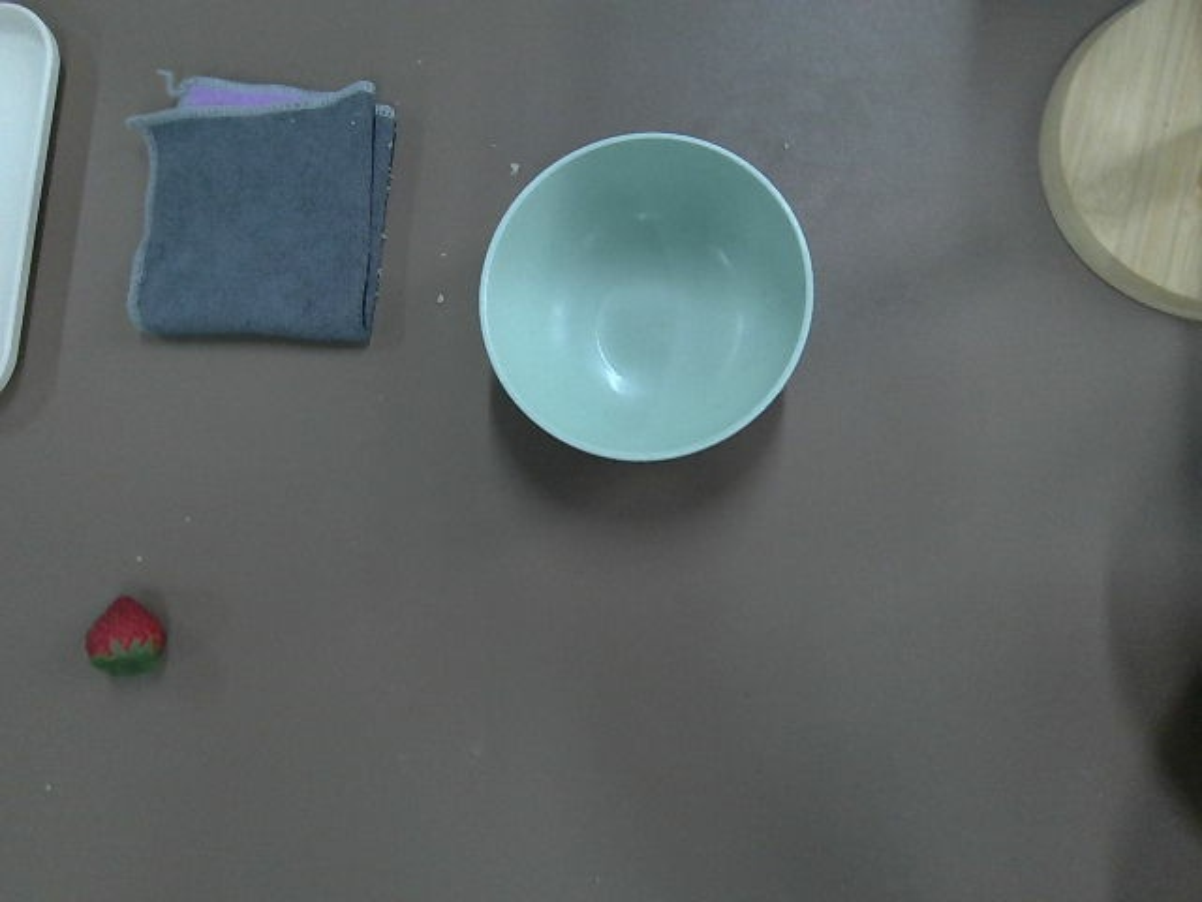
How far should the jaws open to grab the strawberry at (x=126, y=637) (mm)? 32 mm.
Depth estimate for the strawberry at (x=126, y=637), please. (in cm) 39.8 cm.
